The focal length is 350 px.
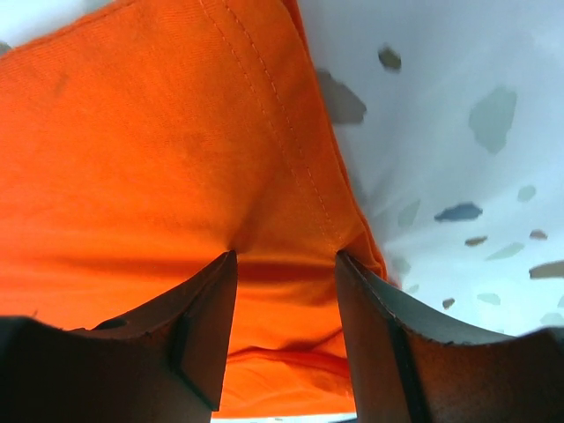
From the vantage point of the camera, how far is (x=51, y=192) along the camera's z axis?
0.133 meters

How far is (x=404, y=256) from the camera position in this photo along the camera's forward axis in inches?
5.73

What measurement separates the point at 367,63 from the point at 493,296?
12.6 centimetres

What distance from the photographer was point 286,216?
0.428 feet

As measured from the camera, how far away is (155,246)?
0.489 feet

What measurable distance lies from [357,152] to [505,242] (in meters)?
0.073

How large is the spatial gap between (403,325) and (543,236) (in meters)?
0.094

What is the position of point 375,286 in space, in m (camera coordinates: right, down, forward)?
(0.025, 0.020, 0.101)

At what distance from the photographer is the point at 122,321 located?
75mm

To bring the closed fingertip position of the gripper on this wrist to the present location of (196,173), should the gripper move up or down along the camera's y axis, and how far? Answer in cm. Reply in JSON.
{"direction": "up", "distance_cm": 3.3}

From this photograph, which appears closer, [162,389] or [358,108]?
[162,389]

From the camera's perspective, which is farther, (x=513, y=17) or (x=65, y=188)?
(x=65, y=188)

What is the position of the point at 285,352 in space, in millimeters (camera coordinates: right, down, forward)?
(-2, 81, 206)

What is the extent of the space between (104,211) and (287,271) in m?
0.079

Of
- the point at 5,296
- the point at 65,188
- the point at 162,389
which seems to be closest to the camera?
the point at 162,389

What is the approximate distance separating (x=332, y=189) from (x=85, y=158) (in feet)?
0.286

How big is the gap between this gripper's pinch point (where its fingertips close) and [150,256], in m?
0.061

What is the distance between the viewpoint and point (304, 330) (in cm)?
18.8

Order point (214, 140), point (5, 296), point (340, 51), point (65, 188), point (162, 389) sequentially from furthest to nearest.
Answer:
point (5, 296) → point (65, 188) → point (214, 140) → point (340, 51) → point (162, 389)

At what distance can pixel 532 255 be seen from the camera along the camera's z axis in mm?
136

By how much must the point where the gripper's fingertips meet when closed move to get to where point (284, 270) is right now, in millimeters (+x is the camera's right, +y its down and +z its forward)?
(-1, 5, 1)

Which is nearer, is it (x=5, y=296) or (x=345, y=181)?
(x=345, y=181)

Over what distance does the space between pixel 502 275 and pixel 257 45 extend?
13.5 cm

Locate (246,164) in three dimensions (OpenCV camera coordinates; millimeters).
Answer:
(-14, -18, 116)

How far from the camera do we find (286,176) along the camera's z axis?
11.8 cm

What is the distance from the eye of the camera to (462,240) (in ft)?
0.443

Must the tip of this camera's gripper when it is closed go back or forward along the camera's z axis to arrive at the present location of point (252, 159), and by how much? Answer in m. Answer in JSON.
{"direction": "back", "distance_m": 0.035}
